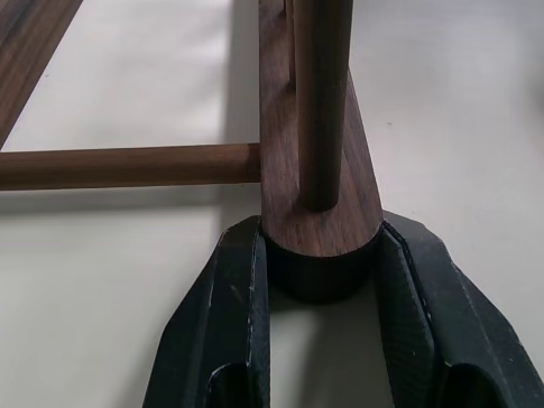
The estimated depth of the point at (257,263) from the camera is 3 inches.
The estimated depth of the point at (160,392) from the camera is 2 inches.
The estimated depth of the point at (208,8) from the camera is 8 inches.
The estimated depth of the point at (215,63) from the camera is 7 inches.
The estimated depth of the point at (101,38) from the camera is 7 inches.
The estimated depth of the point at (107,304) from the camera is 4 inches.
